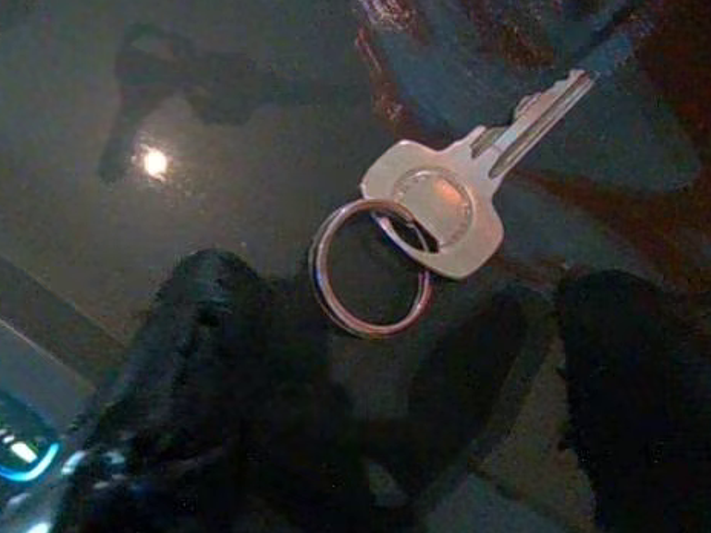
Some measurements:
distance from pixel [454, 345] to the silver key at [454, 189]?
0.028 m.

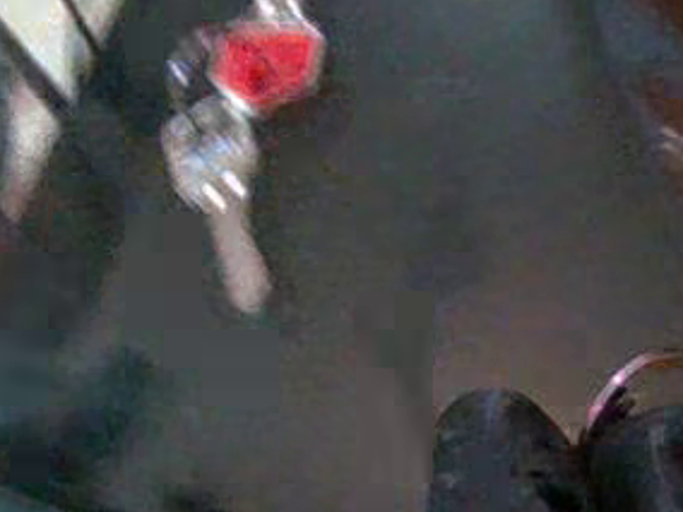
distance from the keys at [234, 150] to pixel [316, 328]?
0.039 m.

